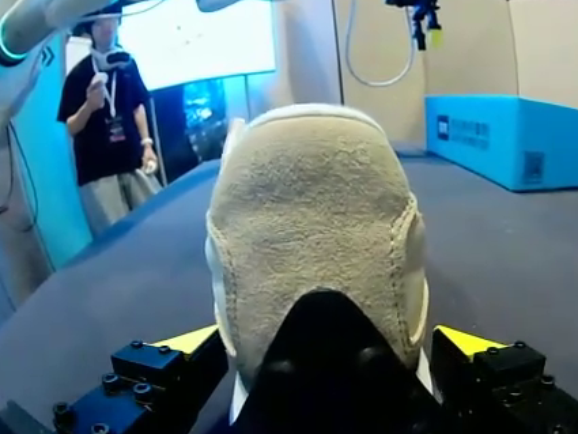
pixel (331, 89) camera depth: 171.6 cm.
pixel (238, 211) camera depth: 6.7 cm.
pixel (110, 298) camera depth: 21.9 cm.
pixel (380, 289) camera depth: 6.3 cm.
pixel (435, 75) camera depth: 169.6 cm.
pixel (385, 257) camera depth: 6.3 cm.
